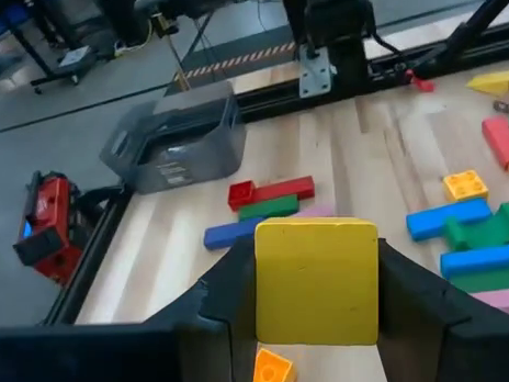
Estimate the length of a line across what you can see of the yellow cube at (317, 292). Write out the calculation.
Real size ≈ 3.0 cm
Opposite edges: (317, 217), (317, 345)
Size in pixels = 345 − 217 = 128 px
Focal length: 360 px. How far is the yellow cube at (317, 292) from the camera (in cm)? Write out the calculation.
Depth = focal length × real size / size in pixels = 360 × 3.0 / 128 = 8.4 cm
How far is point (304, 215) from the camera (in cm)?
41.1
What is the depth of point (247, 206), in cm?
43.8
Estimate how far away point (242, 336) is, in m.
0.071
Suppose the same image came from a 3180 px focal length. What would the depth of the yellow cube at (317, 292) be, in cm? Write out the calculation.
Depth = focal length × real size / size in pixels = 3180 × 3.0 / 128 = 74.5 cm
